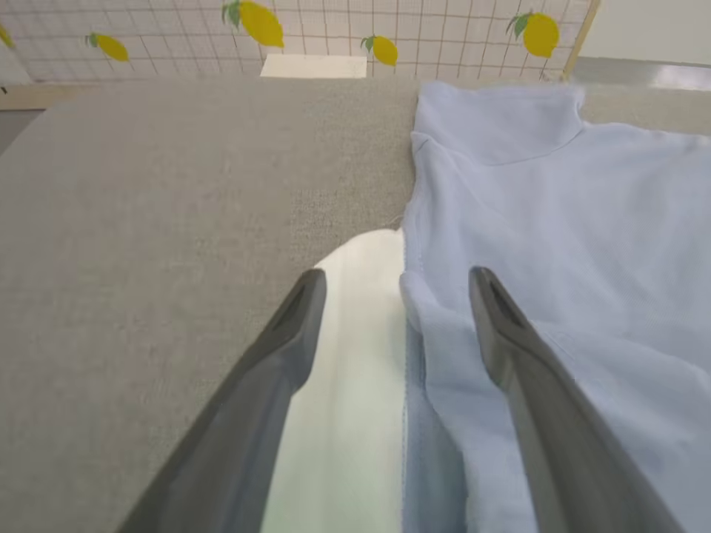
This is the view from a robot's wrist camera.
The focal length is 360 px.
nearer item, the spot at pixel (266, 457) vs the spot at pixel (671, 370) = spot at pixel (266, 457)
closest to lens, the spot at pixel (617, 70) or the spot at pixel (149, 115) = spot at pixel (149, 115)
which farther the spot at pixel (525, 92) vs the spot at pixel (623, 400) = spot at pixel (525, 92)
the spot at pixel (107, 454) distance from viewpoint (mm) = 166
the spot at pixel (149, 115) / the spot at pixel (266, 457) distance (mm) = 335
